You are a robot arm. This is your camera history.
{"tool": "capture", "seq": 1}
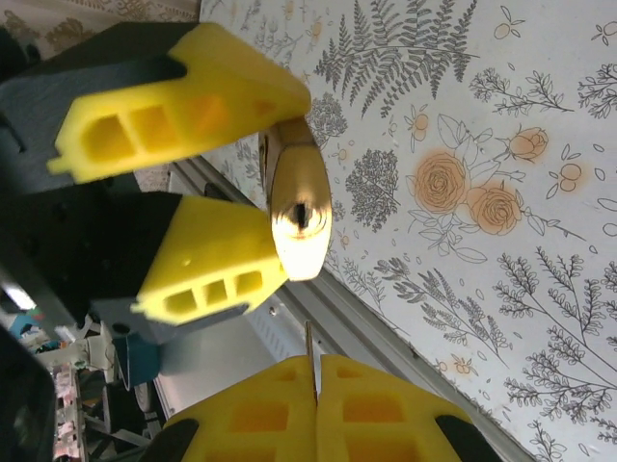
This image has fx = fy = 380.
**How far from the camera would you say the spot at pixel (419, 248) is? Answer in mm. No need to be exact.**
258 mm

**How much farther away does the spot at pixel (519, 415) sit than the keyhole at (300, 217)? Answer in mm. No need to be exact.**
103 mm

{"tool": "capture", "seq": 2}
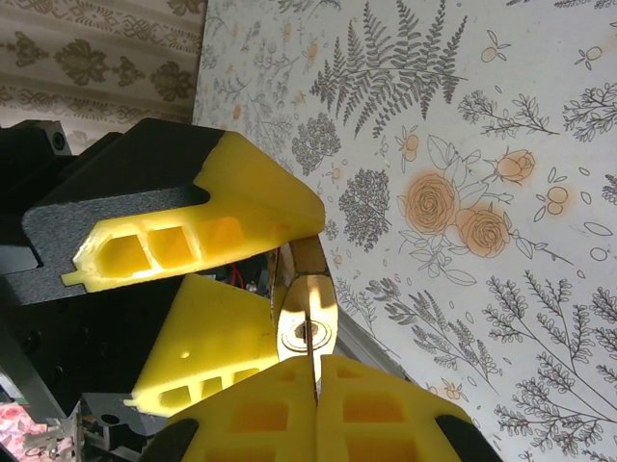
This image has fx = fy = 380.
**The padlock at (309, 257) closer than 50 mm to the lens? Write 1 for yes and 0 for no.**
0

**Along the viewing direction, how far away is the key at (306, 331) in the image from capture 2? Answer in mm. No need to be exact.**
104 mm

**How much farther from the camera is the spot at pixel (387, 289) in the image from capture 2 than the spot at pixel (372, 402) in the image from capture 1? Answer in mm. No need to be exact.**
200 mm

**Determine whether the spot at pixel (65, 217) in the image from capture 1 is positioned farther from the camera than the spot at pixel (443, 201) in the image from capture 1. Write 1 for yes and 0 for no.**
0

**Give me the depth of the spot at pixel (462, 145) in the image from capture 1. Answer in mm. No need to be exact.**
229 mm

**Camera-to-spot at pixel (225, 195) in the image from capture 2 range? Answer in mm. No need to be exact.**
90 mm

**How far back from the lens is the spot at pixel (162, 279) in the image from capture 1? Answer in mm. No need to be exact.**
124 mm

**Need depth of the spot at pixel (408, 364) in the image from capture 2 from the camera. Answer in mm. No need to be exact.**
257 mm

